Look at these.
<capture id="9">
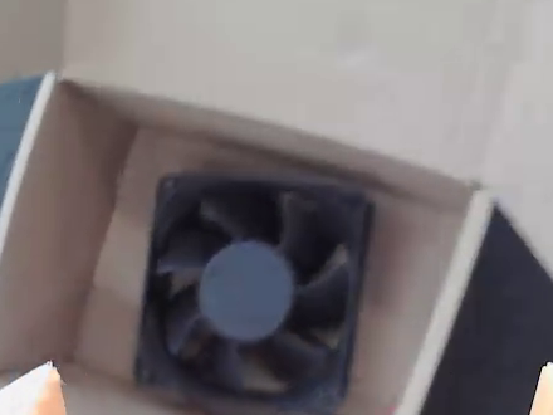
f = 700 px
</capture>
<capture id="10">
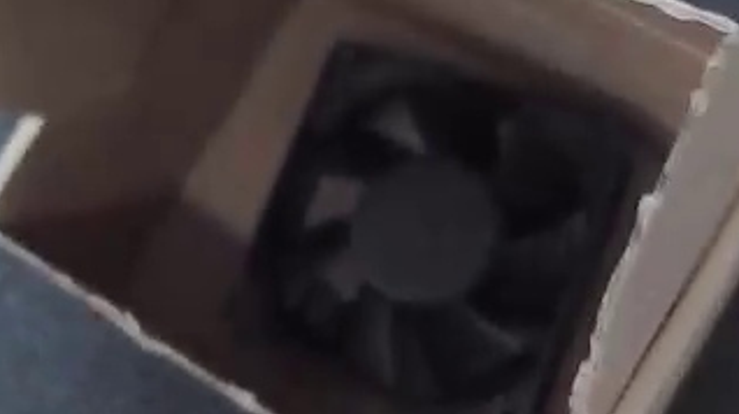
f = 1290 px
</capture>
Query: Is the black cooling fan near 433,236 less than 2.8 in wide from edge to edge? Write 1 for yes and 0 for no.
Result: 0
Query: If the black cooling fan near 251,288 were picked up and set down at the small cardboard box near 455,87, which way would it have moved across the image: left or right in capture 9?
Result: right
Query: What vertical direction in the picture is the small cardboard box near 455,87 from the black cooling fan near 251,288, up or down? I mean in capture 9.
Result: up
